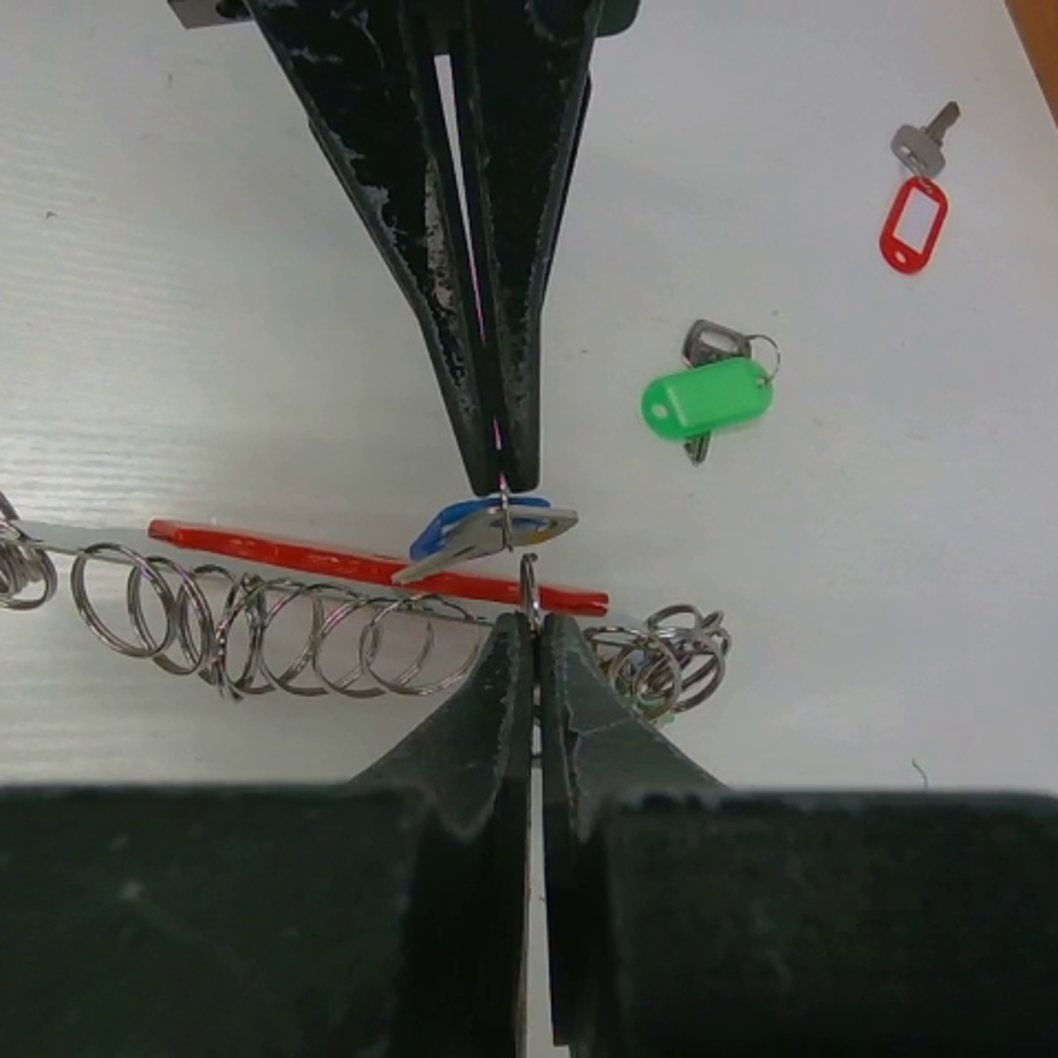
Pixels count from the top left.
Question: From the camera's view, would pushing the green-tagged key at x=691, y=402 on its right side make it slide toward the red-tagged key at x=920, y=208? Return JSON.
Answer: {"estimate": "no"}

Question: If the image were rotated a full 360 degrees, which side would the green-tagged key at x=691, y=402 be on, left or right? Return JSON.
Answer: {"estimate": "right"}

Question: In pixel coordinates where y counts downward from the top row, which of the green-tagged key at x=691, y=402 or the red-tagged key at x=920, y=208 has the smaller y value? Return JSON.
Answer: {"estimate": "the red-tagged key"}

